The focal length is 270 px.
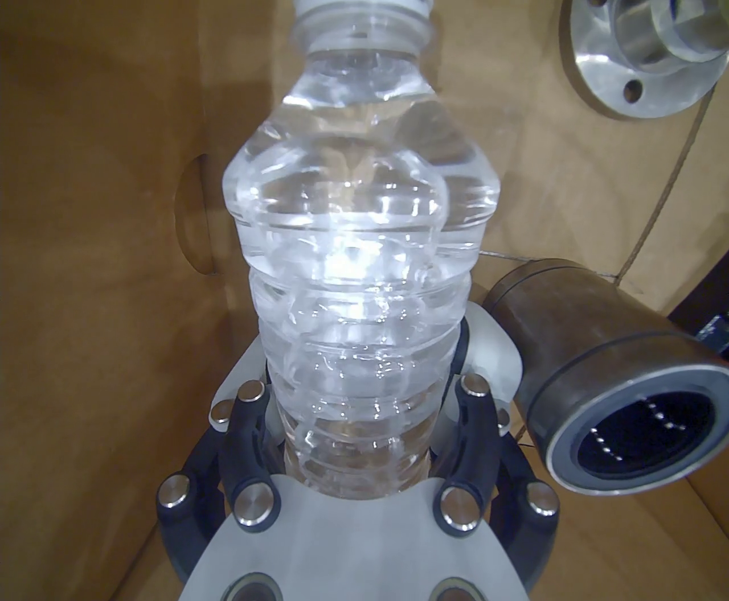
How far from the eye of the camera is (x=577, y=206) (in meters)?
0.10

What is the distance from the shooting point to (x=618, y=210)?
10.1 cm

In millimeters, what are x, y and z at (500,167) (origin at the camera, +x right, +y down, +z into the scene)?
(57, -54, 104)

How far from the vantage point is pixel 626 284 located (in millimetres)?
114

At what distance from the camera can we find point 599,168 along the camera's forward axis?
0.317ft

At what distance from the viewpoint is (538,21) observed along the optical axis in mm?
80

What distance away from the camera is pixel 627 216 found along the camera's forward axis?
0.10 meters

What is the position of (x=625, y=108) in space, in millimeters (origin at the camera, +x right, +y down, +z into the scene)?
(87, -64, 79)

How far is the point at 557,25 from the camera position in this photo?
7.9 centimetres

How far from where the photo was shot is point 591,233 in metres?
0.11

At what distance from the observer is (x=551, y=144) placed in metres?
0.10
